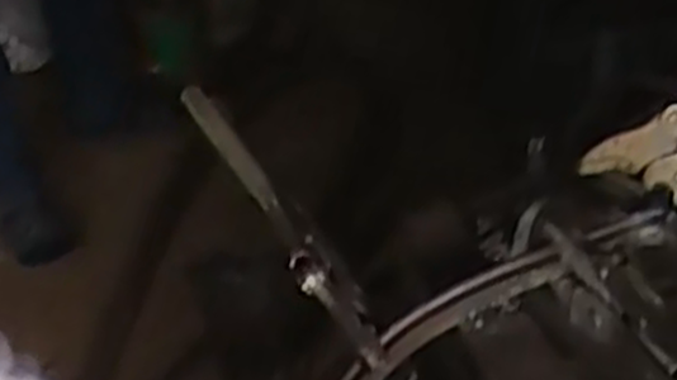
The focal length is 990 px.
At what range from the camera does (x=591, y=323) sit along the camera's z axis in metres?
0.40

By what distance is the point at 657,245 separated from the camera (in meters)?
0.42

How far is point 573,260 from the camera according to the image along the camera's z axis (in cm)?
40.9

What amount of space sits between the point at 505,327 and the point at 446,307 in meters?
0.03

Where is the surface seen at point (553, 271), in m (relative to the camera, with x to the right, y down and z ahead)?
(0.090, 0.034, 0.417)

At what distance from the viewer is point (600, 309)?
1.284 ft

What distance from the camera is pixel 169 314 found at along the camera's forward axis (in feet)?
2.54

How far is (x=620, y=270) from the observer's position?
1.213 ft

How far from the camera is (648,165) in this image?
460 millimetres

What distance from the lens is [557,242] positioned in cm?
41.1

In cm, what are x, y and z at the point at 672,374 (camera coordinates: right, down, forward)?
(12.0, 6.6, 35.8)

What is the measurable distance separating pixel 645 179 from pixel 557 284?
0.08m

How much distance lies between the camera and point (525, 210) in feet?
1.75

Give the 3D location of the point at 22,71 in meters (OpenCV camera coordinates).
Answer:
(-0.658, -0.248, 2.076)
